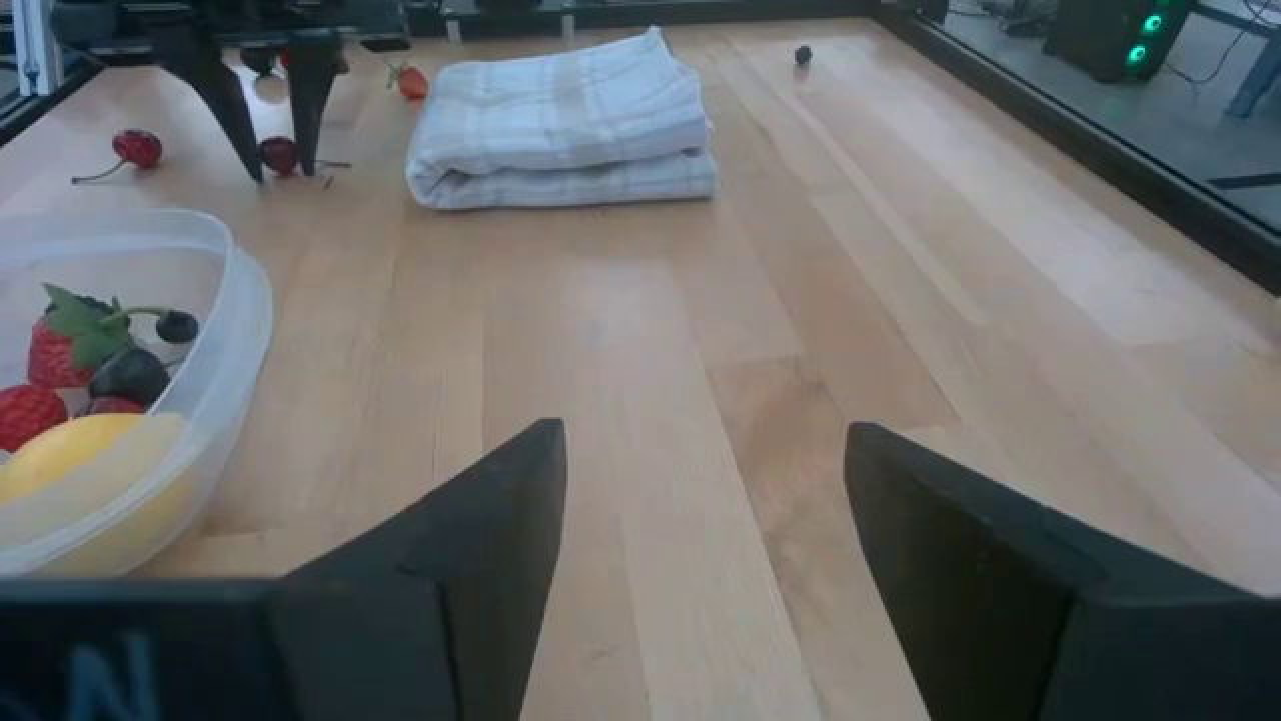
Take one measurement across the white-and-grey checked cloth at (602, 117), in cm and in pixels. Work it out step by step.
Physical size ≈ 16.1 cm
Edge pixels: (416, 129), (704, 111)
Apparent size = √((704 - 416)² + (129 - 111)²) = 289 px
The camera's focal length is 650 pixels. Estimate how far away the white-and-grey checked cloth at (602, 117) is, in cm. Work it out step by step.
Distance from the camera = focal length × physical size / apparent size = 650 × 16.1 / 289 = 36.2 cm
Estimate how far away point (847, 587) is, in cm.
20.3
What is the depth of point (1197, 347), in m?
0.28
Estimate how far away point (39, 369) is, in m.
0.24
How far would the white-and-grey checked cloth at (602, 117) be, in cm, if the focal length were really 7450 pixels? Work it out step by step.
Distance from the camera = focal length × physical size / apparent size = 7450 × 16.1 / 289 = 415.0 cm
